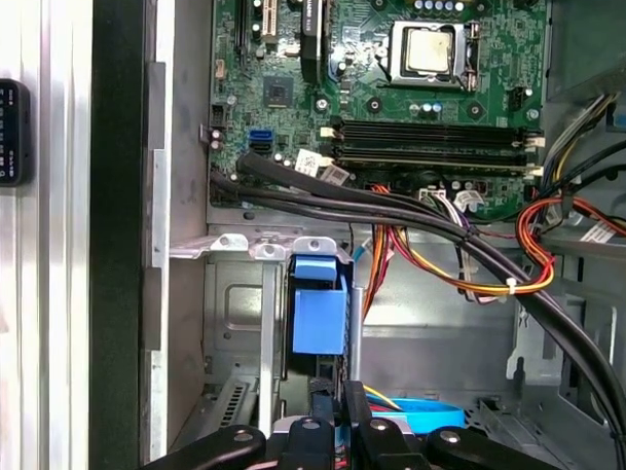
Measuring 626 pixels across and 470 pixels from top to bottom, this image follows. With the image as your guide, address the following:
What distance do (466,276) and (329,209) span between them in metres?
0.10

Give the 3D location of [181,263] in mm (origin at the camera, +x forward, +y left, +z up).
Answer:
(256, 83, -18)

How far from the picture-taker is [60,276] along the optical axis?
12.60 inches

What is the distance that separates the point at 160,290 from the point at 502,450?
0.12m

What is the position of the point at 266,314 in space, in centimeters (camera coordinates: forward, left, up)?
(16.8, 1.9, -3.3)

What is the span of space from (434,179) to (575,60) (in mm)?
128

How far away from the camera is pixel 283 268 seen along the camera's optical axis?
0.17 meters

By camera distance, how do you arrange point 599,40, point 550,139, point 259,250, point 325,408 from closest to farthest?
point 325,408 → point 259,250 → point 599,40 → point 550,139

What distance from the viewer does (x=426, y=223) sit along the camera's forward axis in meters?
0.24

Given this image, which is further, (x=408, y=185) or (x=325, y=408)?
(x=408, y=185)

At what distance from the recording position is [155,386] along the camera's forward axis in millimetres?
155

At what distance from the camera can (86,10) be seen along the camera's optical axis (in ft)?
1.02

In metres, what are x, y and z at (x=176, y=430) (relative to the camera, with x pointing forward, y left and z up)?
(0.230, 0.078, -0.111)

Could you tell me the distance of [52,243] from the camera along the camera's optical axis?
0.32 m

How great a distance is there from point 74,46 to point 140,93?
0.756ft

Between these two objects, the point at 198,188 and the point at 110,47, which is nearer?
the point at 110,47

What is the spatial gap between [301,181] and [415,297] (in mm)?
151

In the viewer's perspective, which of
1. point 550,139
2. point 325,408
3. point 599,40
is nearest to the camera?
point 325,408

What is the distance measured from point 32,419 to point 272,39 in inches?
13.86

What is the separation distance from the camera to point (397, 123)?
294 mm

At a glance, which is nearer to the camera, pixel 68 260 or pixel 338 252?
pixel 338 252

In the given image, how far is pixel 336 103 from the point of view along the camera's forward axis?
299 millimetres

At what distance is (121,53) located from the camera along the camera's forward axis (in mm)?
142
